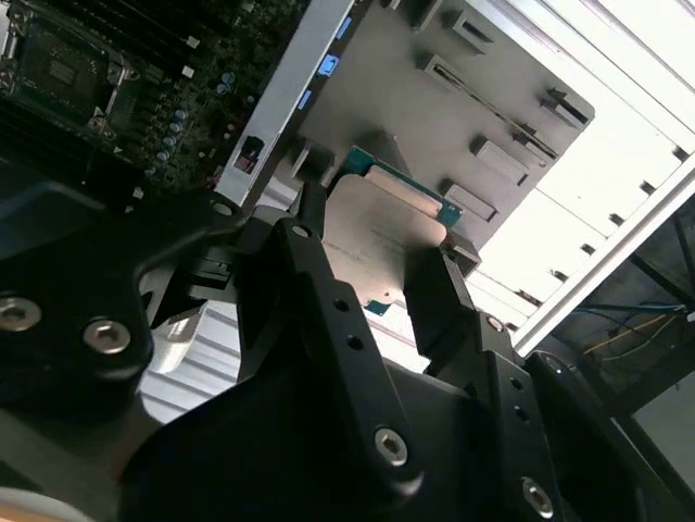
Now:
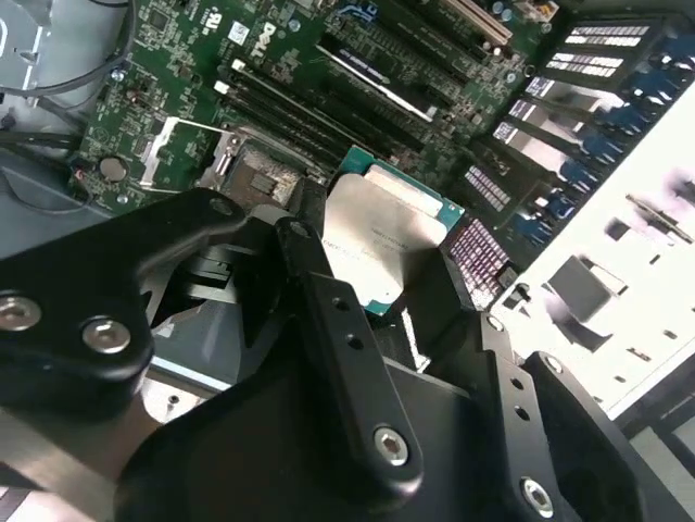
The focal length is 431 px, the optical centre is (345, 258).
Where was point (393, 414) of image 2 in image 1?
on the gripper
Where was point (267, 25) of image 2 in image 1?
out of view
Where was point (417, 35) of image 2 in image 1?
out of view
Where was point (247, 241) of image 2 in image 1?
on the gripper
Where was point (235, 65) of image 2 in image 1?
out of view
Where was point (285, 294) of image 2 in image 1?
on the gripper
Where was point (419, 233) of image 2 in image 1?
moved
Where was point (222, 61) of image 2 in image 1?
out of view
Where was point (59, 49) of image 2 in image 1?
out of view
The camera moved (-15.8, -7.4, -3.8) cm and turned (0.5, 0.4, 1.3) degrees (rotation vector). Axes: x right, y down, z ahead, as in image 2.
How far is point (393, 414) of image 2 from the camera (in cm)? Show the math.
Match in image 1: it moves with the camera, so can't triangulate
Depth by eye: about 6.7 cm
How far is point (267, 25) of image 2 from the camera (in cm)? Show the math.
Match in image 1: out of view, so can't triangulate
Depth by eye: about 31.9 cm
